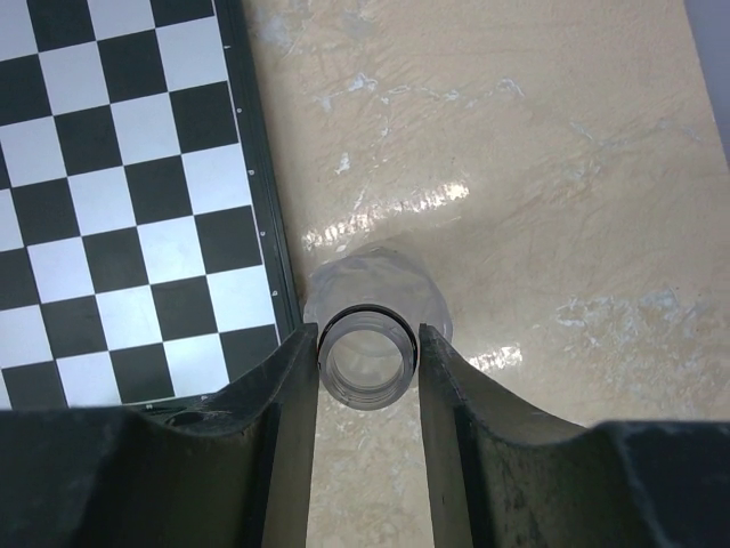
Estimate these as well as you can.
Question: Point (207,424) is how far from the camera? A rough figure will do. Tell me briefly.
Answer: From the viewpoint of this photo, point (207,424) is 0.07 meters away.

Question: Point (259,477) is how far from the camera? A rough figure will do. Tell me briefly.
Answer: From the viewpoint of this photo, point (259,477) is 0.08 meters away.

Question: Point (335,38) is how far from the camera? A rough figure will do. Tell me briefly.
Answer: From the viewpoint of this photo, point (335,38) is 0.27 meters away.

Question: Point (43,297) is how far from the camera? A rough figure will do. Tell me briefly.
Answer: From the viewpoint of this photo, point (43,297) is 0.27 meters away.

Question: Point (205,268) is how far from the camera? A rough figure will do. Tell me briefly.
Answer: From the viewpoint of this photo, point (205,268) is 0.26 meters away.

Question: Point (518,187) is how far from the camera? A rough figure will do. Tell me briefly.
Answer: From the viewpoint of this photo, point (518,187) is 0.27 meters away.

